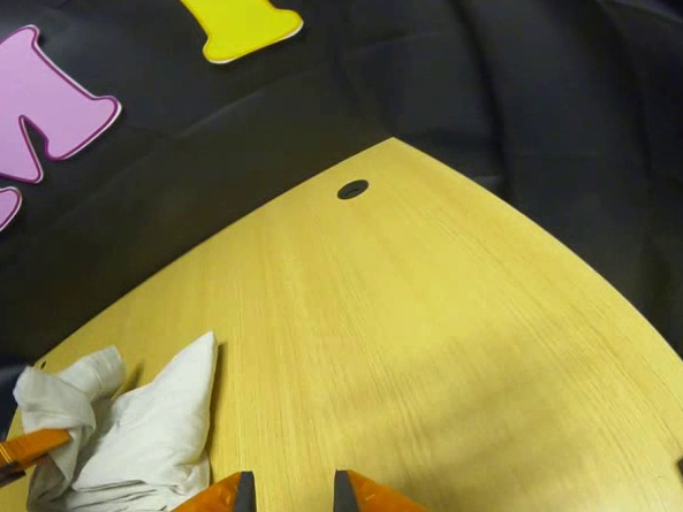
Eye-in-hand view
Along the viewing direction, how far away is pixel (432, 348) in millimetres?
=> 260 mm.
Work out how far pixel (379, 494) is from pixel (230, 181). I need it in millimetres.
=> 598 mm.
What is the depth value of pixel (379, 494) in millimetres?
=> 104 mm.
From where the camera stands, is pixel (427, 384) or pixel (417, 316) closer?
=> Pixel (427, 384).
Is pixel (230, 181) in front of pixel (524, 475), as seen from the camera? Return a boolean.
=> False
